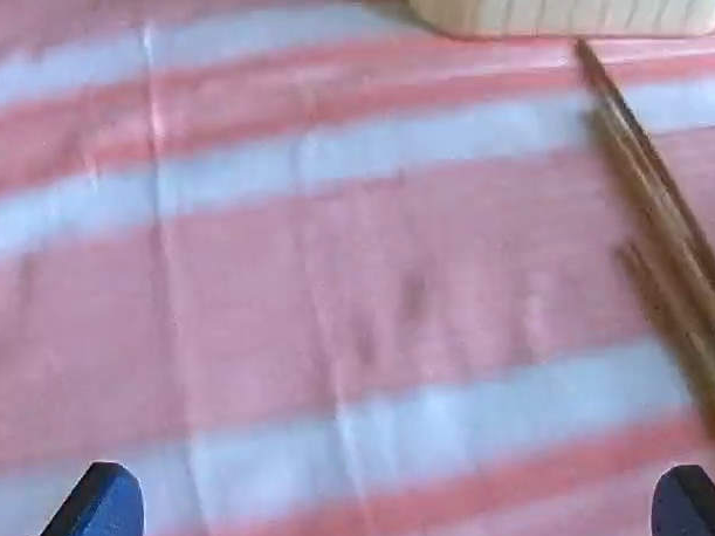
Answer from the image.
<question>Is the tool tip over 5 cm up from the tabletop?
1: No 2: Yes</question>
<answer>2</answer>
